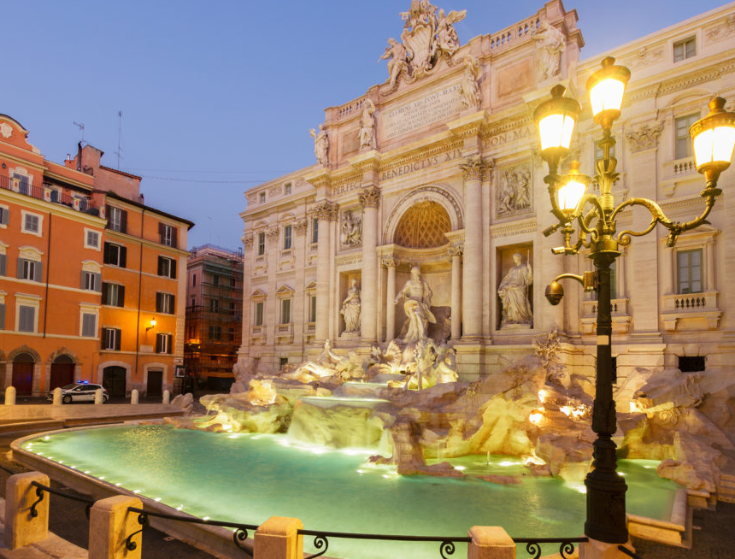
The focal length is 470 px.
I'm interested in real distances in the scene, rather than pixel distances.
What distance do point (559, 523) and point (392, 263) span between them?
16.2m

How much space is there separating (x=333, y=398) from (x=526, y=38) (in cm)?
1676

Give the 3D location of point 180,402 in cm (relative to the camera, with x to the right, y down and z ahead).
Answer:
(-958, 629, 2416)

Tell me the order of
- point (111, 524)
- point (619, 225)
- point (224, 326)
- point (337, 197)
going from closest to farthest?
point (111, 524) < point (619, 225) < point (337, 197) < point (224, 326)

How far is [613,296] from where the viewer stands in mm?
17620

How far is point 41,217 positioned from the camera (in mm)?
27383

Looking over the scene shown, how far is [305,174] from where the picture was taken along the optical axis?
29356 mm

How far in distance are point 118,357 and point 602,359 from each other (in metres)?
32.1

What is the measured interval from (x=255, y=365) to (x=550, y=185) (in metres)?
26.8

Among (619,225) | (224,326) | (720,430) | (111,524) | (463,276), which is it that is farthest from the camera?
(224,326)

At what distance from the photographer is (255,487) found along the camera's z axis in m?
10.3

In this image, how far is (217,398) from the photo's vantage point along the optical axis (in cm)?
2073

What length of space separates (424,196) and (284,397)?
11.3 meters

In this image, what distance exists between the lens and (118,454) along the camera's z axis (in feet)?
44.5

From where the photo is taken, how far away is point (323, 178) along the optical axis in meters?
26.7

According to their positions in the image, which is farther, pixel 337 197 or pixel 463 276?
pixel 337 197

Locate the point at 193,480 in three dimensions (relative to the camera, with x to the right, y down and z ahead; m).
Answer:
(-3.97, 4.60, 10.73)

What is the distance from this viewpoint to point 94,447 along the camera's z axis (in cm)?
1455

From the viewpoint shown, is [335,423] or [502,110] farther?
[502,110]

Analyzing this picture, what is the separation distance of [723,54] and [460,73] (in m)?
10.0

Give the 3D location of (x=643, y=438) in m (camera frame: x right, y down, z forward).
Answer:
(7.77, 4.48, 13.35)

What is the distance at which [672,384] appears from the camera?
14285 millimetres
